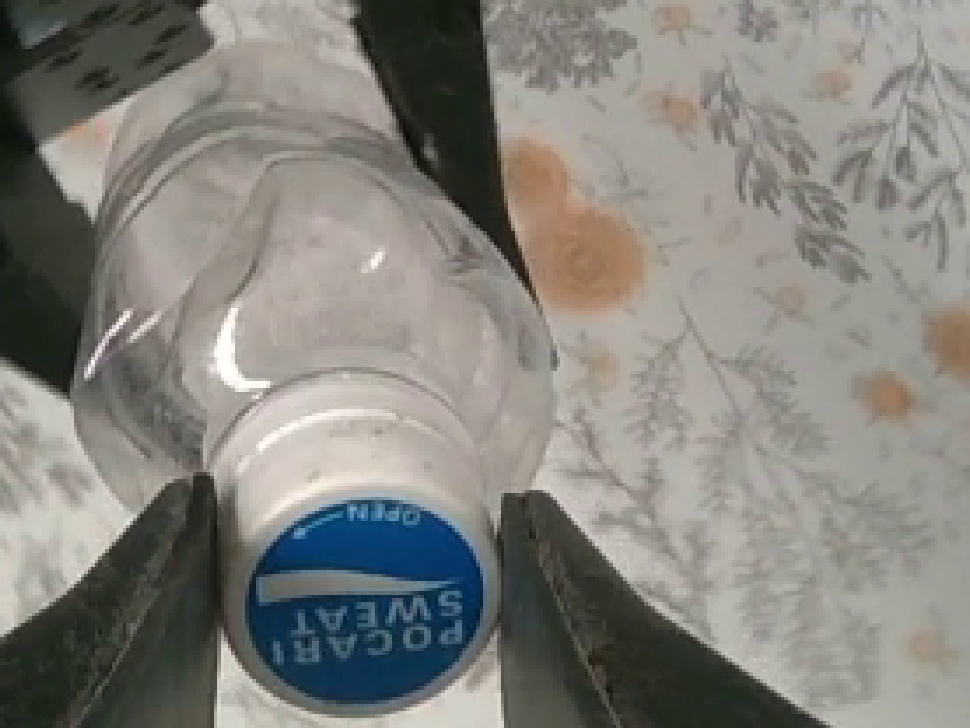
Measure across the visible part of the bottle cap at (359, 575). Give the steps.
Real span ≈ 3.5 cm
Edge pixels: (341, 377), (372, 712)
Apparent span = √((372 − 341)² + (712 − 377)²) = 336 px
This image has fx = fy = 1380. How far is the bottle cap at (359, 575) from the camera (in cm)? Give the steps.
Depth = focal length × real span ÷ apparent span = 1380 × 3.5 ÷ 336 = 14.4 cm
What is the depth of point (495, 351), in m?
0.183
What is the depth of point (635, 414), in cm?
49.6
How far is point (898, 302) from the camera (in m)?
0.510
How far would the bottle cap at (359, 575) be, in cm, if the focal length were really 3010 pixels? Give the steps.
Depth = focal length × real span ÷ apparent span = 3010 × 3.5 ÷ 336 = 31.4 cm
